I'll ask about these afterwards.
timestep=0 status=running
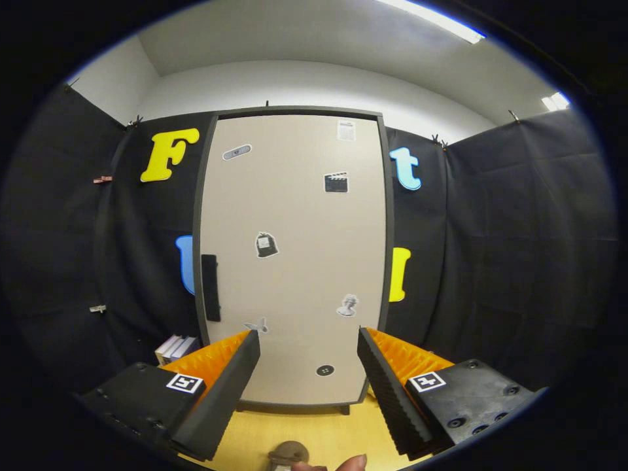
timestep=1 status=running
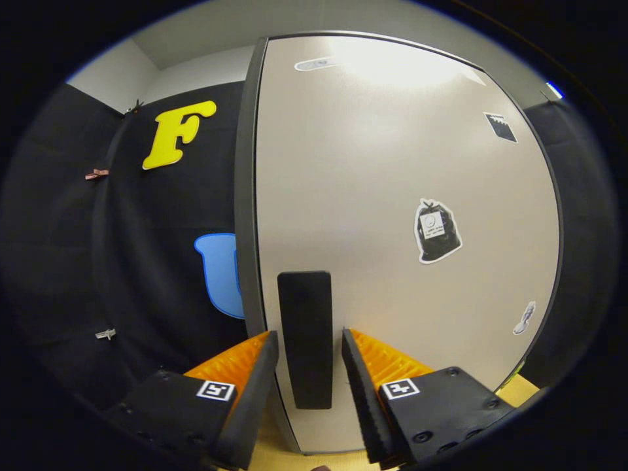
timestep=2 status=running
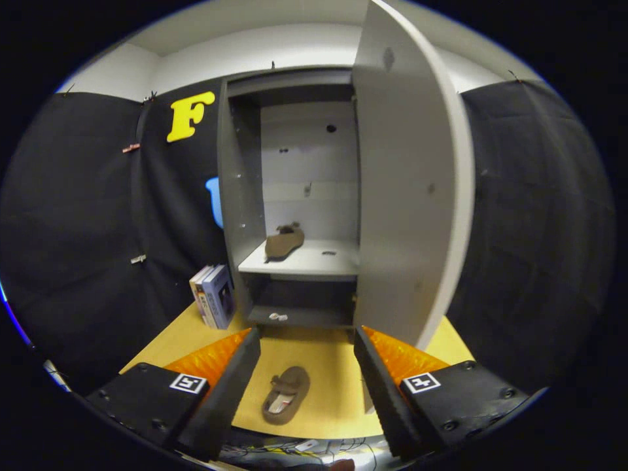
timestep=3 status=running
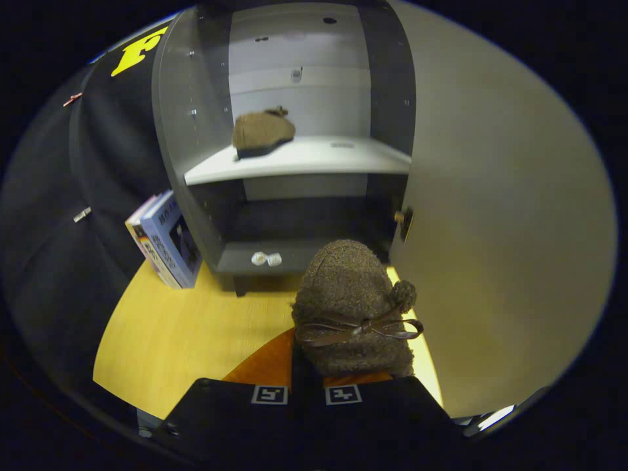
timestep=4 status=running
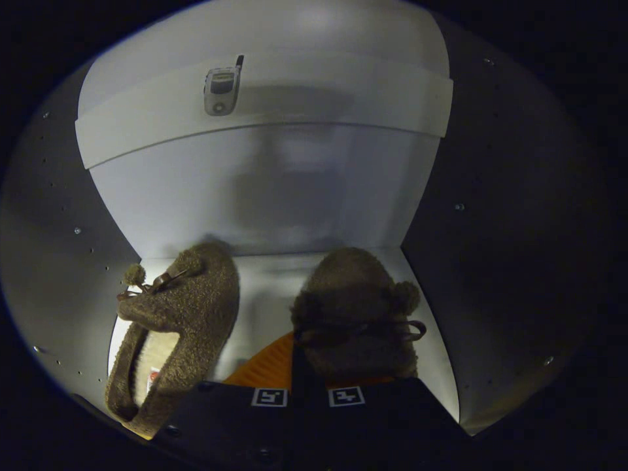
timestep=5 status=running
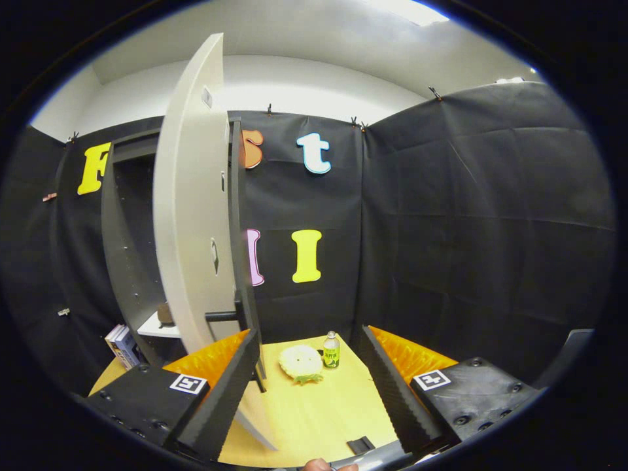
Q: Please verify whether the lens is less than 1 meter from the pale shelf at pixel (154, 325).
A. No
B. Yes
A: B.
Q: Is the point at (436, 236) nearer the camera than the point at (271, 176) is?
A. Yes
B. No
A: A.
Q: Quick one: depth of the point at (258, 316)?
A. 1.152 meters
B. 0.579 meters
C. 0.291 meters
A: A.
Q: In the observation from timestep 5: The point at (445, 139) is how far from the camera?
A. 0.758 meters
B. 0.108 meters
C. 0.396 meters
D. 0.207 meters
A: A.
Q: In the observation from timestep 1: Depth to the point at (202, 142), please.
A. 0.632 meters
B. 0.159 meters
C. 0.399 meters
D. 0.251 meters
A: A.
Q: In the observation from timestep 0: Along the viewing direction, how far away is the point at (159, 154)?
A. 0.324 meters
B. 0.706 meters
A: B.
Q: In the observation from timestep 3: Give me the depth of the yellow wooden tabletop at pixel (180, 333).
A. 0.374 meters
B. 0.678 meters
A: A.
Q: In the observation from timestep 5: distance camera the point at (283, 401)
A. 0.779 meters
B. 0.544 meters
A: B.
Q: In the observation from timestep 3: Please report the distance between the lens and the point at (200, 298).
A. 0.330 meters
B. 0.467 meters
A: B.
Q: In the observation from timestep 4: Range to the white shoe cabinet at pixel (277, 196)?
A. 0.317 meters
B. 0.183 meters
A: B.
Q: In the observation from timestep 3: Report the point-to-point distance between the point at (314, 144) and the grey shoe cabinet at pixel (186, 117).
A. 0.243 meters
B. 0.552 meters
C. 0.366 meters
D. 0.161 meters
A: A.
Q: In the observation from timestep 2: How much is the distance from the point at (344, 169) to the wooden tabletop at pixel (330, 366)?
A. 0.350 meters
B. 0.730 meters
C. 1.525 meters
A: B.
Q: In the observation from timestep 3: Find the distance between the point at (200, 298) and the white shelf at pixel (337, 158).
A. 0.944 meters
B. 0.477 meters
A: B.
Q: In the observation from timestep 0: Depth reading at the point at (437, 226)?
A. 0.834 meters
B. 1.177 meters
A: B.
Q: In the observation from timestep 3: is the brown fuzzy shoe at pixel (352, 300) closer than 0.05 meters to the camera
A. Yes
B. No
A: B.
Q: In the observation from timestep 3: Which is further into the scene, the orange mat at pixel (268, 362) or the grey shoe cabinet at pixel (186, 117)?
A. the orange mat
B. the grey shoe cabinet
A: B.
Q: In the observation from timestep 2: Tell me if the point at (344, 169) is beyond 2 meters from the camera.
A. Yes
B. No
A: B.
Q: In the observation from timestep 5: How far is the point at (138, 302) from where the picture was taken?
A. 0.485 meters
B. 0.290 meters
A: A.
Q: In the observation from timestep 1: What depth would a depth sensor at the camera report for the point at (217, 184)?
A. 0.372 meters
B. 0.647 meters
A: B.
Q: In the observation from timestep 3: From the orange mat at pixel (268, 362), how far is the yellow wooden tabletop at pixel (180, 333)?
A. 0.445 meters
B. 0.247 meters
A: A.
